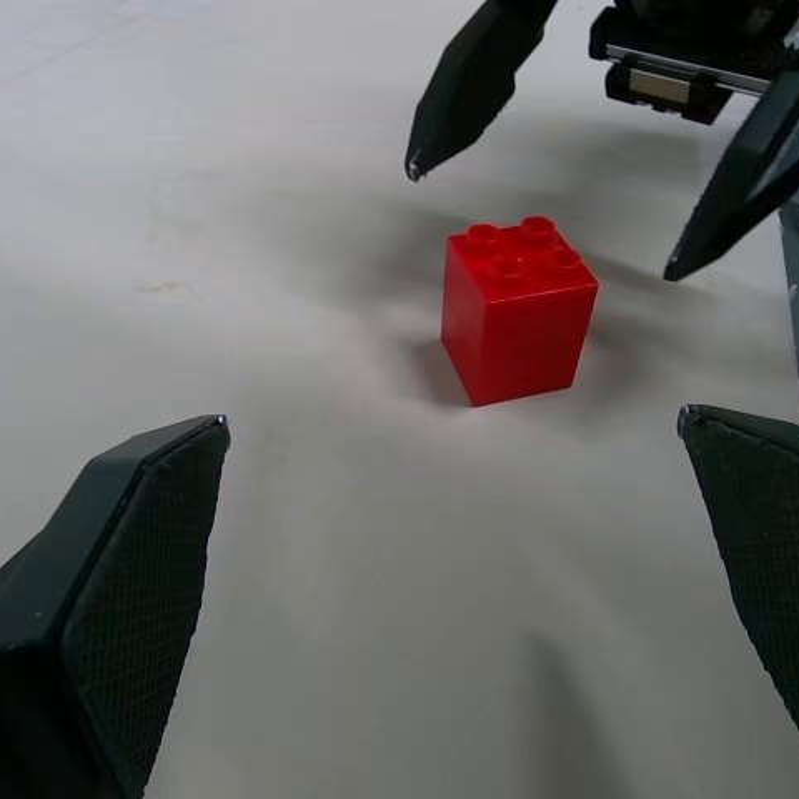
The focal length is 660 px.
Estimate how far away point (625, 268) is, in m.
0.237
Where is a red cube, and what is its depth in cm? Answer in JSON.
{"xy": [518, 290], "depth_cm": 16.5}
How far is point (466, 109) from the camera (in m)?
0.191
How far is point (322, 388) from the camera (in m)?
0.198
